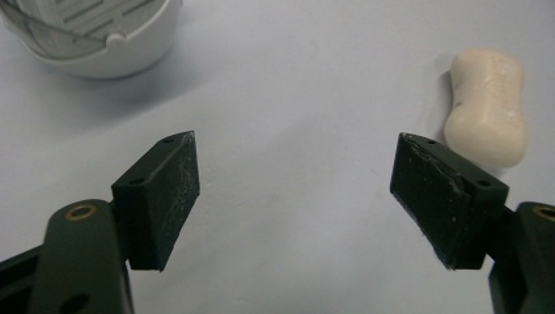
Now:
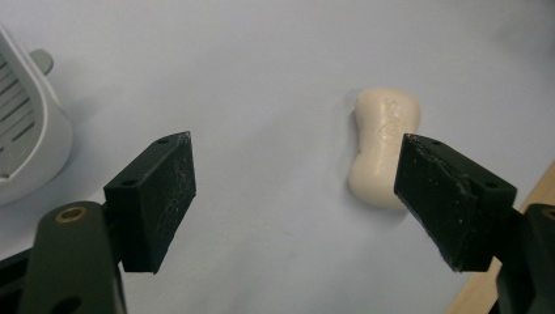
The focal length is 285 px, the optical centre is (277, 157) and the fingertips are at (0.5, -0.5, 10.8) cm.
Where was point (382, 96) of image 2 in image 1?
[488, 53]
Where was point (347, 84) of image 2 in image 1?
[439, 48]
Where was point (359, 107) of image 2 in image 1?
[458, 65]
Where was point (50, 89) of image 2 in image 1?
out of view
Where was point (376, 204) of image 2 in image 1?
[474, 156]
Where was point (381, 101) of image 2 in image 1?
[486, 59]
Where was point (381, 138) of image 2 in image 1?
[487, 92]
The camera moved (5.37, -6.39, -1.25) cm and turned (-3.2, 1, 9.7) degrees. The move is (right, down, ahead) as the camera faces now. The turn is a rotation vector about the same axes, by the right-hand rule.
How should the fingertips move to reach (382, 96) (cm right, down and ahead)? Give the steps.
Match in image 1: (488, 53)
Lens distortion: small
Corrected for the turn = (488, 53) rotated by (3.2, -1, -9.7) degrees = (464, 2)
Parallax in y = 2 - 96 = -94 px
Pixels from centre = 2 - 157 = -155 px
Depth = (focal length × move down - pixels from centre × move ahead) / parallax = (285 × (-6.39) - (-155) × (-1.25)) / (-94) = (-1821.15 - 193.75) / (-94) = -2014.9 / (-94) = 21.4 cm
Right of the camera = (x - centre x) × depth / focal length = (382 - 277) × 21.4 / 285 = 7.9 cm
Down from the camera = (y - centre y) × depth / focal length = (96 - 157) × 21.4 / 285 = -4.6 cm
From the fingertips = (right, down, depth) - fingertips = (7.9, -4.6, 21.4) - (0.5, -0.5, 10.8) = (7.4, -4.1, 10.6) cm
Would closing now pinch that exact spot? no
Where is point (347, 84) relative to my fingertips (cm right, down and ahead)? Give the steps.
Match in image 1: (439, 48)
Lens distortion: small
Corrected for the turn = (439, 48) rotated by (3.2, -1, -9.7) degrees = (414, 4)
Parallax in y = 4 - 84 = -80 px
Pixels from centre = 4 - 157 = -153 px
Depth = (focal length × move down - pixels from centre × move ahead) / parallax = (285 × (-6.39) - (-153) × (-1.25)) / (-80) = (-1821.15 - 191.25) / (-80) = -2012.4 / (-80) = 25.2 cm
Right of the camera = (x - centre x) × depth / focal length = (347 - 277) × 25.2 / 285 = 6.2 cm
Down from the camera = (y - centre y) × depth / focal length = (84 - 157) × 25.2 / 285 = -6.5 cm
From the fingertips = (right, down, depth) - fingertips = (6.2, -6.5, 25.2) - (0.5, -0.5, 10.8) = (5.7, -6.0, 14.4) cm
Would closing now pinch that exact spot? no
